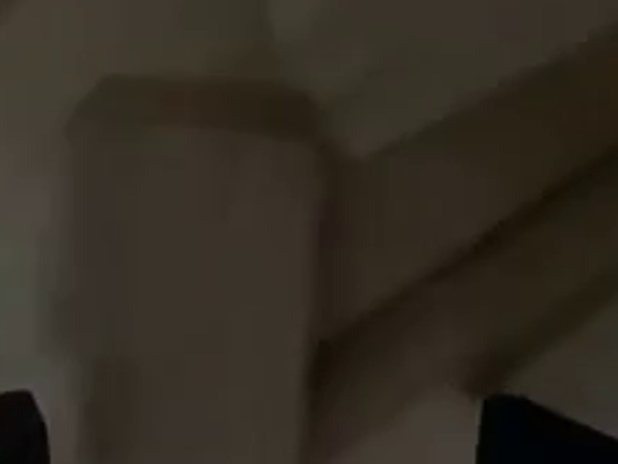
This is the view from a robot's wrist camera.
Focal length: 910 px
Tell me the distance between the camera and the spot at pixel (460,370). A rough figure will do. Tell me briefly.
The spot at pixel (460,370) sits about 11 cm away.
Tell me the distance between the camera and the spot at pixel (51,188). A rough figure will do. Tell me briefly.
The spot at pixel (51,188) sits about 10 cm away.
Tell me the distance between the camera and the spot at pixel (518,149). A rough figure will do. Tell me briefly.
The spot at pixel (518,149) sits about 10 cm away.
